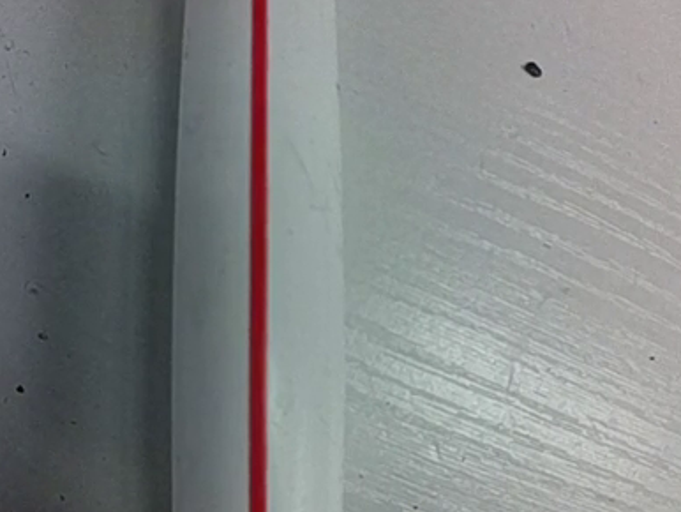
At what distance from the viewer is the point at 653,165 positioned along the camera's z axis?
0.369 feet

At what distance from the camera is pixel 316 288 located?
0.288 ft

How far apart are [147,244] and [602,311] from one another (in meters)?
0.084

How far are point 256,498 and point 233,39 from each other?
7.0 centimetres

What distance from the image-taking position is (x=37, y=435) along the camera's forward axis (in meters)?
0.093

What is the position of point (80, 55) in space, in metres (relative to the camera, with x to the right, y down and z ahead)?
(-0.049, -0.039, 0.103)

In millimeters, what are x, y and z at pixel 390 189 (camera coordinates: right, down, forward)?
(9, -12, 106)

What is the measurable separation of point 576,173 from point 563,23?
0.108 feet

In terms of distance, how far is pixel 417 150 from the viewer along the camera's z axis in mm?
107

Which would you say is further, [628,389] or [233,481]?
[628,389]

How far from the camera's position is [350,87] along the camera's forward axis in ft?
0.353

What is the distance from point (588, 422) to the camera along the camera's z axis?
104mm

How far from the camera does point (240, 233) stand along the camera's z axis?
0.085 metres

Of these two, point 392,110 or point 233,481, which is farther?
point 392,110

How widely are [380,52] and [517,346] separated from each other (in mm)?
60

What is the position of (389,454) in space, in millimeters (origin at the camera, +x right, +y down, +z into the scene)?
(9, 34, 99)

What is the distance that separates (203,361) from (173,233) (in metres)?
0.027

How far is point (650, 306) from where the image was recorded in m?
0.108

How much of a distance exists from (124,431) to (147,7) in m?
0.080

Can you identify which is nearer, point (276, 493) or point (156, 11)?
point (276, 493)

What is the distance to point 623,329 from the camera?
0.350 feet
